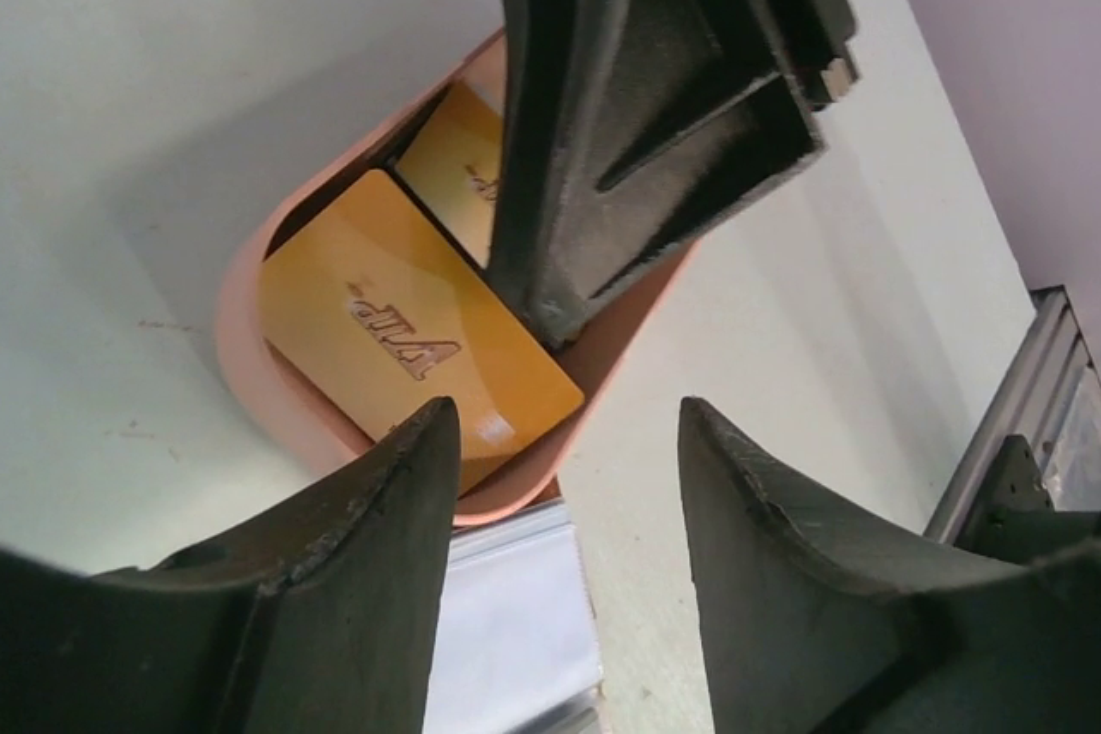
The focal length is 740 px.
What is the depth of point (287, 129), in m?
0.223
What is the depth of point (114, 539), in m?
0.175
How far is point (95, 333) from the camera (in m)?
0.181
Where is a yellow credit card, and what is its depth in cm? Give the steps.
Position in the image: (386, 321)
Opposite edges: (339, 407), (481, 280)
Size in the image = √((481 − 339)² + (407 − 280)²) = 191 px
True size ≈ 5.1 cm
Distance = focal length × true size ÷ size in the image = 740 × 5.1 ÷ 191 = 19.8 cm
